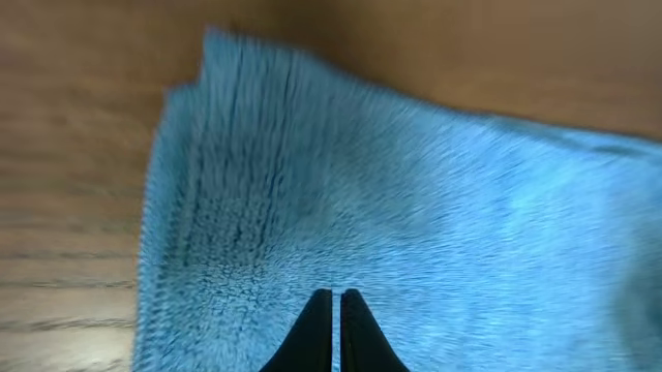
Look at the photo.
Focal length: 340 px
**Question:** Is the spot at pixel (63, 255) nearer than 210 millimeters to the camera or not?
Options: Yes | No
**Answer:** Yes

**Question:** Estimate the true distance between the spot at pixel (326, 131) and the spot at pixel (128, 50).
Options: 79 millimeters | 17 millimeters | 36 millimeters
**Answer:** 79 millimeters

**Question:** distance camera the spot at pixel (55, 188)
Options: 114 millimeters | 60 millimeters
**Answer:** 114 millimeters

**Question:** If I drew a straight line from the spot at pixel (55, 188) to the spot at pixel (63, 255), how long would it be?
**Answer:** 23 millimeters

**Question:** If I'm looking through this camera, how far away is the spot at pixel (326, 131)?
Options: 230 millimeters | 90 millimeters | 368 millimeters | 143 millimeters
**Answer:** 143 millimeters

